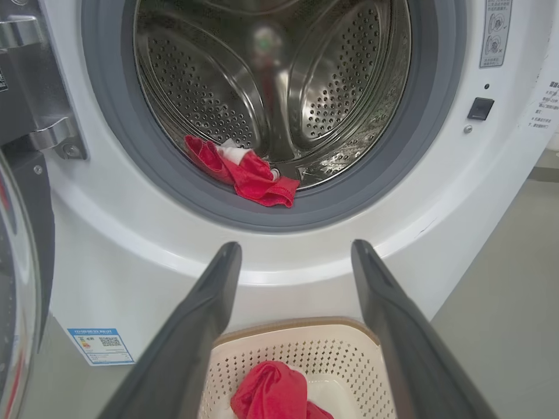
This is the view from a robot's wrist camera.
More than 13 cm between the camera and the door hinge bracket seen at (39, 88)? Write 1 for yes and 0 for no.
1
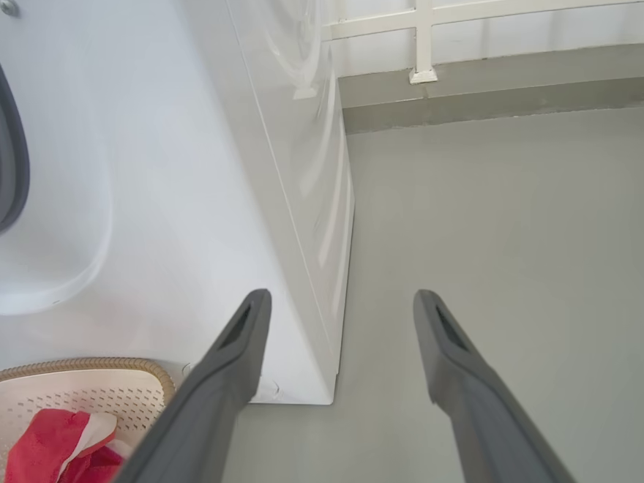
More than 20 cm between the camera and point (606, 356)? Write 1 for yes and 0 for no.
1
